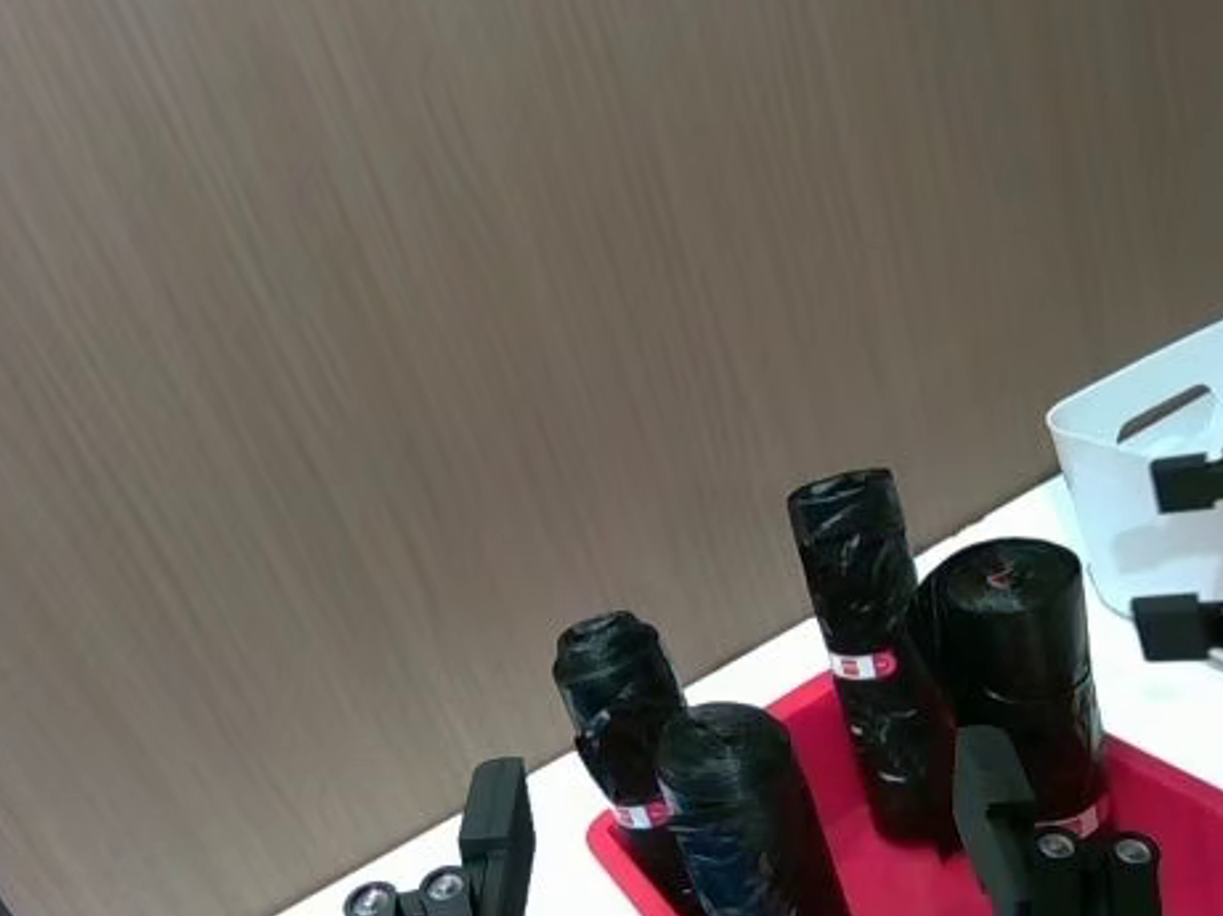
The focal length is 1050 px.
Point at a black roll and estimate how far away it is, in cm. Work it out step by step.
Position in the image: (744, 821)
Edges: (691, 878), (819, 835)
Apparent size = √((819 - 691)² + (878 - 835)²) = 135 px
Physical size ≈ 4.0 cm
Depth = focal length × physical size / apparent size = 1050 × 4.0 / 135 = 31.1 cm
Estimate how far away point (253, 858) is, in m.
0.54
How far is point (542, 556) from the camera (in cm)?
58.2
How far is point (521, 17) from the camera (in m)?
0.52
